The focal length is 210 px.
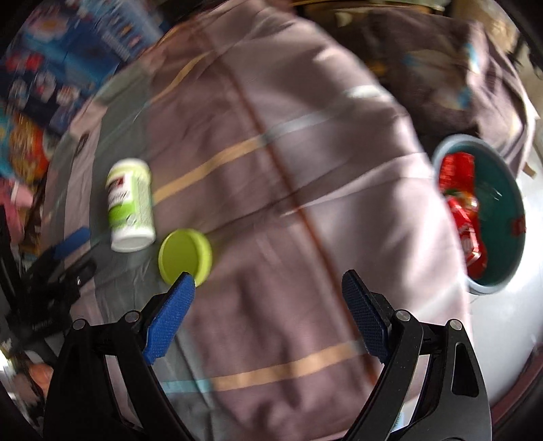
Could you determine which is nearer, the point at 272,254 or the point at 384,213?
the point at 384,213

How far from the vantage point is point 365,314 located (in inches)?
3.10

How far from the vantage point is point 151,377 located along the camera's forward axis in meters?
0.040

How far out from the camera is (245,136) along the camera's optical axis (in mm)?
202

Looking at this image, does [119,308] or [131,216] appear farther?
[119,308]

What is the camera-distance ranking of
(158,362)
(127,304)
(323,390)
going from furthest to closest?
1. (127,304)
2. (158,362)
3. (323,390)

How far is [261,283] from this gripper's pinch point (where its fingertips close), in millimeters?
37

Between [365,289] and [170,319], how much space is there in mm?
92

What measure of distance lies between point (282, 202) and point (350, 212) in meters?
0.055

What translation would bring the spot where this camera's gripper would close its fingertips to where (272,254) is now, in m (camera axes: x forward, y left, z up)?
(0.034, -0.002, 0.009)

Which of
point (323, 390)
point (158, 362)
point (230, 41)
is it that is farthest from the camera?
point (230, 41)

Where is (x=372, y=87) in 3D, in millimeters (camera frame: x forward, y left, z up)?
(163, -107, 134)

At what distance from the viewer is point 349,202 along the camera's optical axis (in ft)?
0.488

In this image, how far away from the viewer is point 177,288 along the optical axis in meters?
0.094

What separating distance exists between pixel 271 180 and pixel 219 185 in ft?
0.170

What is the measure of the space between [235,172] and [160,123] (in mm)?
166

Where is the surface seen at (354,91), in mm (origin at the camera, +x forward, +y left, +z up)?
(162, -83, 124)

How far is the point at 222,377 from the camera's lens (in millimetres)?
148

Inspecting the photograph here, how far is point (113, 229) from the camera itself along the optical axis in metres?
0.162

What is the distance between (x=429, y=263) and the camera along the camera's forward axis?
0.401 feet

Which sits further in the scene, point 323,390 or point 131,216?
point 131,216

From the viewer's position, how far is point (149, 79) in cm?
30.7

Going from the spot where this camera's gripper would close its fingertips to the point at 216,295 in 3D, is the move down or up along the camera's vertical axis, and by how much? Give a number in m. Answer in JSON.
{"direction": "down", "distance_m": 0.031}

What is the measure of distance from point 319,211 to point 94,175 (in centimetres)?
37.8

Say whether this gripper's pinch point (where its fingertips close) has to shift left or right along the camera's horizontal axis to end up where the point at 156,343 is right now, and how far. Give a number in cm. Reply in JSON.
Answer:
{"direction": "left", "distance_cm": 4.5}

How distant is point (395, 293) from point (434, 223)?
0.067 m

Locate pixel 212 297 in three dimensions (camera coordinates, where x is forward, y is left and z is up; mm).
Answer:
(170, 49, -69)
